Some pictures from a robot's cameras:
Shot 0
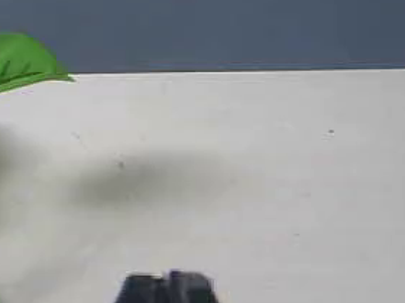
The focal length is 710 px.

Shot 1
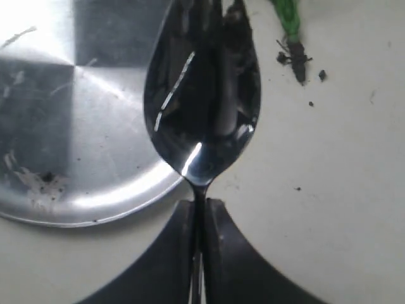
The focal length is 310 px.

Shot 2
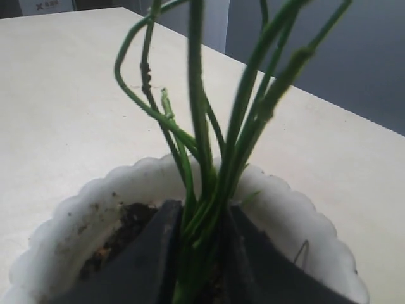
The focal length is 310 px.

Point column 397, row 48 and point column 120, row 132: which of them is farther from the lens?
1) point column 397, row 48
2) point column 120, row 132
1)

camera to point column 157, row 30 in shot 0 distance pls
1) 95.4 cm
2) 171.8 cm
1)

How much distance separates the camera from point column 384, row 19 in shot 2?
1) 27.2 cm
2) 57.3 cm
2)

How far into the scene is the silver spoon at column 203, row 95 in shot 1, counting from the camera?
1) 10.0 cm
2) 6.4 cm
1)

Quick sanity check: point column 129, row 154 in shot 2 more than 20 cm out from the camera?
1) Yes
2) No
1)

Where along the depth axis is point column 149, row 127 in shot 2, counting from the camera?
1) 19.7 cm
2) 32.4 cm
2)

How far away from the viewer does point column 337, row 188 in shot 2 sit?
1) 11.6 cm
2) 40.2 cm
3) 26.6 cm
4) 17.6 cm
3)

